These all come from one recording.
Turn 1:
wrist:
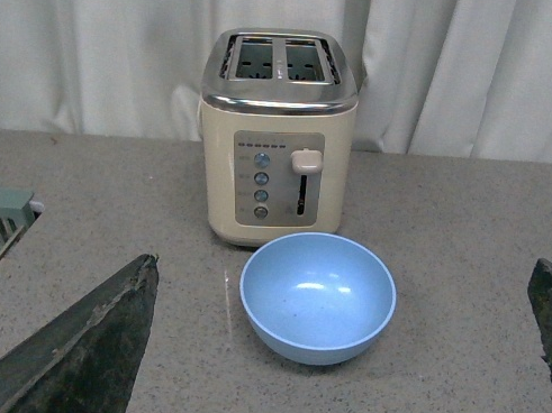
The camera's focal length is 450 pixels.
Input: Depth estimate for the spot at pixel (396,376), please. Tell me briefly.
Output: About 15.1 inches from the camera.
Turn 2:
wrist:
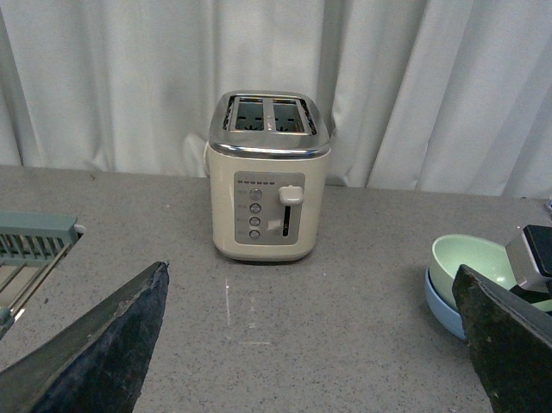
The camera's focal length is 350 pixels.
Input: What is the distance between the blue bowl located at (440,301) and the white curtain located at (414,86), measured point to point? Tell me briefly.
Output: Best guess: 14.7 inches.
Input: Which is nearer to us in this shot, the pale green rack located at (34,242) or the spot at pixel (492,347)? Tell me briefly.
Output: The spot at pixel (492,347), it seems.
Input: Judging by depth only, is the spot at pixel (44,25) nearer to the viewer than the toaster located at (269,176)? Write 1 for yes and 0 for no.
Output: 0
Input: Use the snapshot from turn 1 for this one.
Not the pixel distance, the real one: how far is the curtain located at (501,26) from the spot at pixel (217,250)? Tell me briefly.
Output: Roughly 18.5 inches in a straight line.
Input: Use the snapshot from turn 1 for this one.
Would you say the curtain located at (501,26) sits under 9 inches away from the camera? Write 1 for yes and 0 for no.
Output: 0
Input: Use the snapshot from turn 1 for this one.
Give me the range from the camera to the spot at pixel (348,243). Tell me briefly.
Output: The spot at pixel (348,243) sits about 17.4 inches away.
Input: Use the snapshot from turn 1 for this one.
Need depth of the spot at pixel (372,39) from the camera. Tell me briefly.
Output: The depth is 23.0 inches.
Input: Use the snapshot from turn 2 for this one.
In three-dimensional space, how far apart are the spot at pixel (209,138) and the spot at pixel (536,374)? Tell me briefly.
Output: Best guess: 15.2 inches.
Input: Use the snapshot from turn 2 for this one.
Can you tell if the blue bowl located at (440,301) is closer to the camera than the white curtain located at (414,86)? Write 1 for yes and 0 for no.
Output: 1
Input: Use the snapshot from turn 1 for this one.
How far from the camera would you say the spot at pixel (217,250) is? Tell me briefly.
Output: About 20.0 inches.
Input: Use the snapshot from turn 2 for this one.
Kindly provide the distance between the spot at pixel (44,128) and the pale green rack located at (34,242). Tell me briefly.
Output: About 9.2 inches.
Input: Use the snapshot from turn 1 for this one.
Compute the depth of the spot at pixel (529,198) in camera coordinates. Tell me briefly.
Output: Estimated at 24.5 inches.
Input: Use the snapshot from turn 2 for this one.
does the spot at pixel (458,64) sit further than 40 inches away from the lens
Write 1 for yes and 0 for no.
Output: 0
